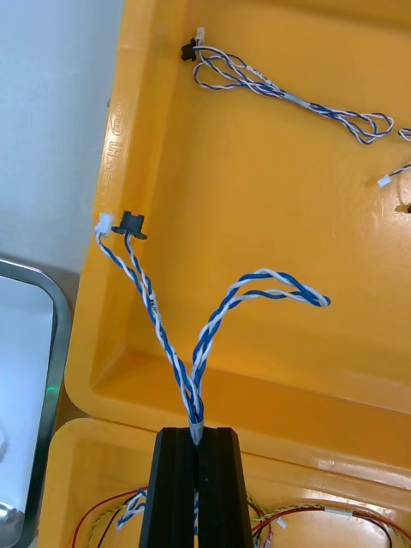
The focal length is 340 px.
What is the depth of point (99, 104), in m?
0.246
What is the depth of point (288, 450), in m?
0.211
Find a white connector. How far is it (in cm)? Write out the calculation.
Pixel: (104, 223)
Endpoints: (100, 235), (108, 214)
Apparent size = √((108 - 100)² + (235 - 214)²) = 22 px
Real size ≈ 1.3 cm
Distance = focal length · real size / apparent size = 340 · 1.3 / 22 = 20.1 cm
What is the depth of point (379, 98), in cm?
23.1
